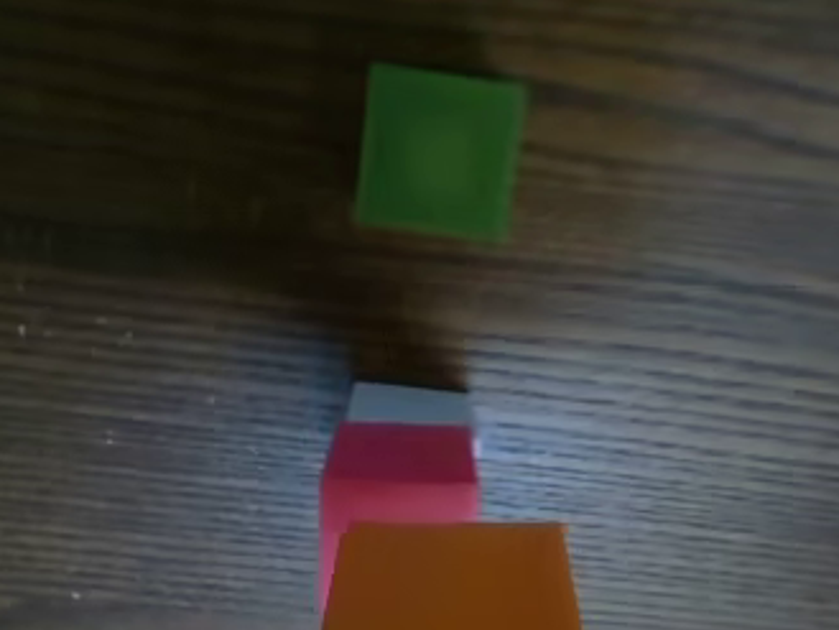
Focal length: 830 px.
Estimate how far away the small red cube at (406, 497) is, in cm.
13.1
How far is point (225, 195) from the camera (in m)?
0.164
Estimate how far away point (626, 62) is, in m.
0.158
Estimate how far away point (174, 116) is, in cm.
15.9
